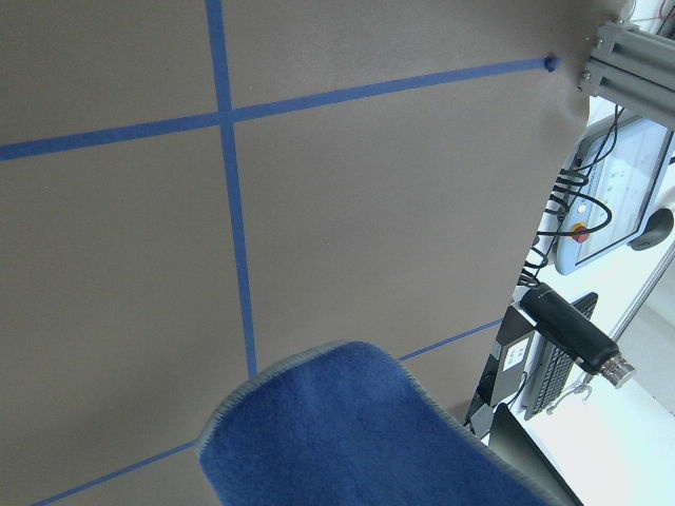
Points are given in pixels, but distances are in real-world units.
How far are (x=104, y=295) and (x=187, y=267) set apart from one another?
0.225 ft

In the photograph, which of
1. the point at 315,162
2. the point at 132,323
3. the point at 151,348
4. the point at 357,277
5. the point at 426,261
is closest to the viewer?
the point at 315,162

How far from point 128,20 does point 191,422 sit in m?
0.453

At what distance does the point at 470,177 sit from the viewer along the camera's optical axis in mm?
514

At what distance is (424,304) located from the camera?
0.644 meters

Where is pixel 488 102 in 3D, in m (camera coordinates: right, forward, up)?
(0.139, 0.453, 0.141)

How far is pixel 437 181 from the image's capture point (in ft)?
1.620

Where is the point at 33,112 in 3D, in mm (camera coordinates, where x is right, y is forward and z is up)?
(-181, 290, 85)

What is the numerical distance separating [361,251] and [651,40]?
0.327 metres

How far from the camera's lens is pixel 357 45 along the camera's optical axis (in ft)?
1.168

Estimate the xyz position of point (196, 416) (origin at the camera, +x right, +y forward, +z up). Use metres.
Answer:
(-0.168, 0.582, -0.191)

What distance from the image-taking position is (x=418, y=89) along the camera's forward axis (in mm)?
406

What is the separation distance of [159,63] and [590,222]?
790mm

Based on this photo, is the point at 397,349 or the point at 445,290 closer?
the point at 445,290

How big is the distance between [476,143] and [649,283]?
3.480ft

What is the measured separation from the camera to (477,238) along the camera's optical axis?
59.5 cm

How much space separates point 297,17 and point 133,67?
0.110 meters

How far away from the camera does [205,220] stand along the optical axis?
39.8cm

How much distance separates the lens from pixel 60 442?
19.70 inches

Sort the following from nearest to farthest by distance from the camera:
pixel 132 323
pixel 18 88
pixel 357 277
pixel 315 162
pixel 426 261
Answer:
pixel 18 88 → pixel 315 162 → pixel 132 323 → pixel 357 277 → pixel 426 261

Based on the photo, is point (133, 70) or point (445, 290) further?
point (445, 290)

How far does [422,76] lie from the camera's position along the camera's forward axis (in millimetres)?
400

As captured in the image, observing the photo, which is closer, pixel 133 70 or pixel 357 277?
pixel 133 70
